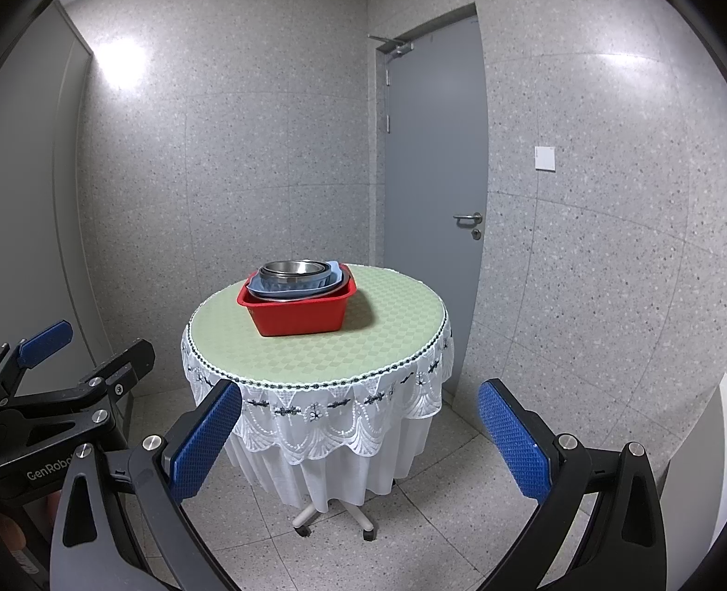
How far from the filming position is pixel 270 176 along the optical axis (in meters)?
1.487

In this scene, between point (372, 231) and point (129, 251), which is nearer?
point (129, 251)

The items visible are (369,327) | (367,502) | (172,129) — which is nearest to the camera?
(369,327)

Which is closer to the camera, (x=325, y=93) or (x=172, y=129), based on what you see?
(x=172, y=129)

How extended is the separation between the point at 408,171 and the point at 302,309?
1.358 m

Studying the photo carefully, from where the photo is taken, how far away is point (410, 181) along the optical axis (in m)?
1.563

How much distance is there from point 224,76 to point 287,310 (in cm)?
155.2

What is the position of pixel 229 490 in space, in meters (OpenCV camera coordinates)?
(-0.592, 0.867, 0.952)

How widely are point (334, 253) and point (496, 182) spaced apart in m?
1.138

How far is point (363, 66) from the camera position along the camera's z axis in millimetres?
1475

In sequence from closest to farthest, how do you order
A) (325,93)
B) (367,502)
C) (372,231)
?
(367,502) < (325,93) < (372,231)

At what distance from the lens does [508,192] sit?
0.974 m

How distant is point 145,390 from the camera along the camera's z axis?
1438 mm

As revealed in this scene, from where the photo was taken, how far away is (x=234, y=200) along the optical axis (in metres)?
1.429

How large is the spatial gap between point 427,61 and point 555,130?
892 millimetres

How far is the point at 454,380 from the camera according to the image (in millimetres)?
1500

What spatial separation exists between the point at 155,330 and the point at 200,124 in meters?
1.228

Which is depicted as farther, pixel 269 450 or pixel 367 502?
pixel 367 502

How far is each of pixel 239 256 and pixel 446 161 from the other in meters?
1.255

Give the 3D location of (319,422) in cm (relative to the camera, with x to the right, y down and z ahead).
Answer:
(-6.6, 19.5, 40.5)

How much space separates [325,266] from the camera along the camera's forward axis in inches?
22.15

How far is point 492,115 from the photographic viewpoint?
918 millimetres

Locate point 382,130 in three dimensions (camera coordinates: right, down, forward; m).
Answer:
(0.125, -1.082, 1.649)
